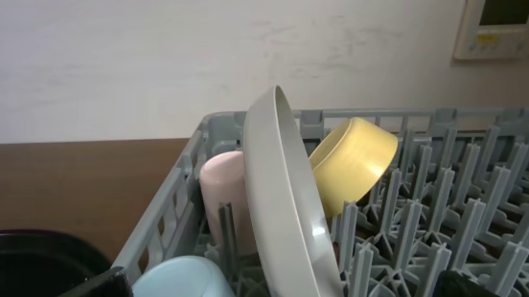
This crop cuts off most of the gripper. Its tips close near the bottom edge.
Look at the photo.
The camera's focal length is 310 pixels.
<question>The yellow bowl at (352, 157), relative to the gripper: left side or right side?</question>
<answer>right</answer>
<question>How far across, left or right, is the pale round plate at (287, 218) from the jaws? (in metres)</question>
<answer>right: 0.004 m</answer>
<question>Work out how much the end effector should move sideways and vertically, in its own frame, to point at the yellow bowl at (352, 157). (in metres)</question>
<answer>right: 0.070 m and down: 0.041 m</answer>
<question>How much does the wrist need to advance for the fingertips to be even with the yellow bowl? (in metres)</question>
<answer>roughly 0.206 m</answer>
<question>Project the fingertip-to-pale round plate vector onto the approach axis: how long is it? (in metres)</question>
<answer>roughly 0.035 m</answer>
